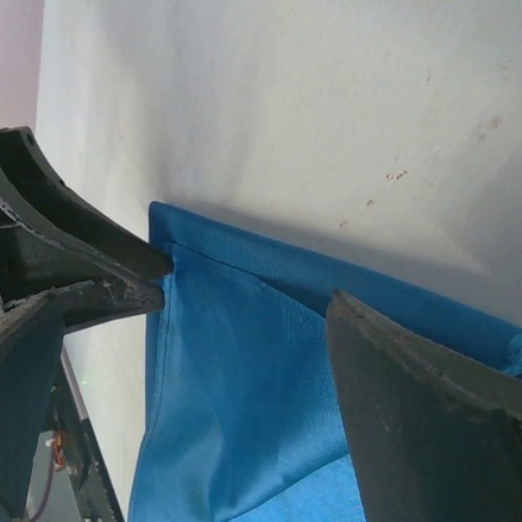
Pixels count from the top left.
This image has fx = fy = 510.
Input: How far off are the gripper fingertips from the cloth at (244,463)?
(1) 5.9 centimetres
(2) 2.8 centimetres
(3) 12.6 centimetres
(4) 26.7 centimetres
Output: 3
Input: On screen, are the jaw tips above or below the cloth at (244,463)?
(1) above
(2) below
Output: 1
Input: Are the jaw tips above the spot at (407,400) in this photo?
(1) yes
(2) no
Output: 1
